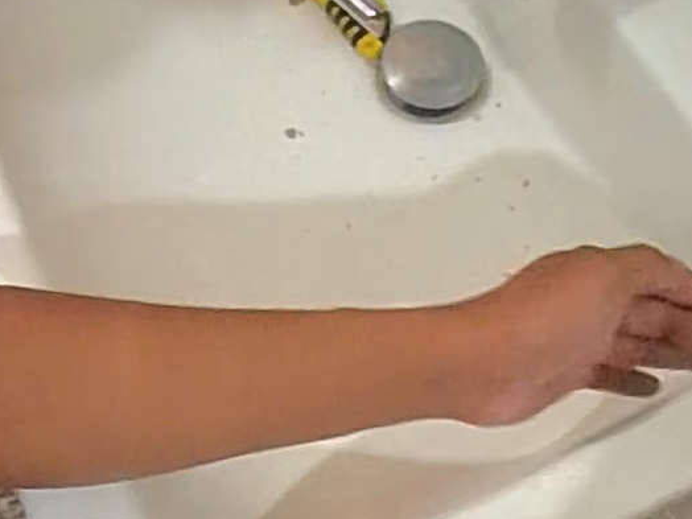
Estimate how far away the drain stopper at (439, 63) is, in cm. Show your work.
Edge pixels: (375, 69), (489, 69)
Physical size ≈ 7.4 cm
Size in the image = 489 − 375 = 114 px
Focal length ≈ 850 px
Distance = focal length × physical size / size in the image = 850 × 7.4 / 114 = 55.2 cm
